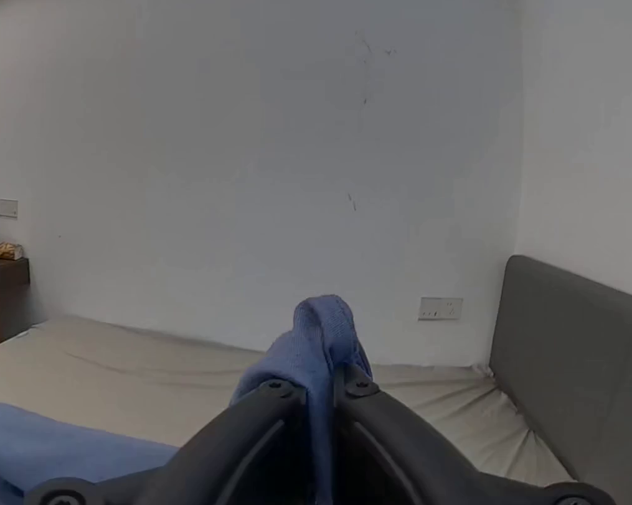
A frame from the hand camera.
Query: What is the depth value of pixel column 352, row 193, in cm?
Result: 132.1 cm
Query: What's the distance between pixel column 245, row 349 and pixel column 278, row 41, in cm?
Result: 127.4 cm
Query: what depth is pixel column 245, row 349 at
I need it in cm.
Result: 144.6 cm
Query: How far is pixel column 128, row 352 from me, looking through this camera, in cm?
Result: 126.7 cm
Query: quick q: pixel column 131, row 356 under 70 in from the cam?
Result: Yes
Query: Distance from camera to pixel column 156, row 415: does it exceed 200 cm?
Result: No
